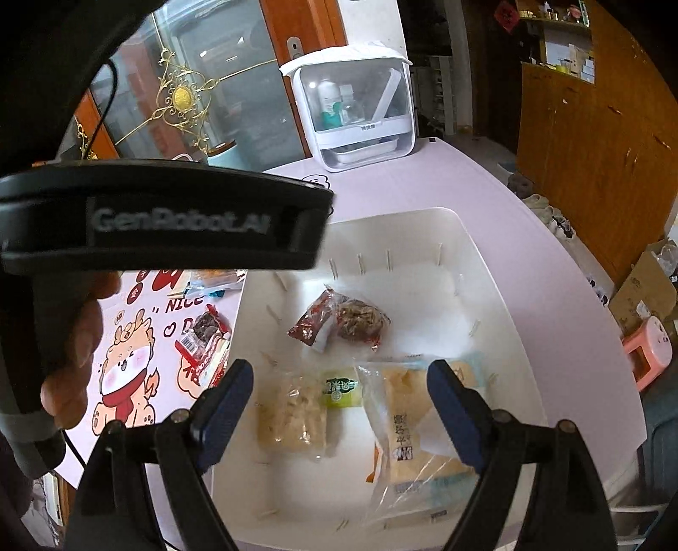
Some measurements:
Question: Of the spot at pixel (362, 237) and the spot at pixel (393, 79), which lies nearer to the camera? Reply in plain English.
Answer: Closer: the spot at pixel (362, 237)

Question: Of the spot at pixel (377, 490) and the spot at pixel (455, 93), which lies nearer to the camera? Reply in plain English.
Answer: Closer: the spot at pixel (377, 490)

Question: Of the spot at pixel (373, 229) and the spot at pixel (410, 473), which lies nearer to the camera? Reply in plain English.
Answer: Closer: the spot at pixel (410, 473)

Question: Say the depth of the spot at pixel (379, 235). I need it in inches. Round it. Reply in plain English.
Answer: 12 inches, roughly.

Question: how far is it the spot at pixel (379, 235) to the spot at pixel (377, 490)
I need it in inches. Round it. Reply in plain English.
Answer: Approximately 11 inches.

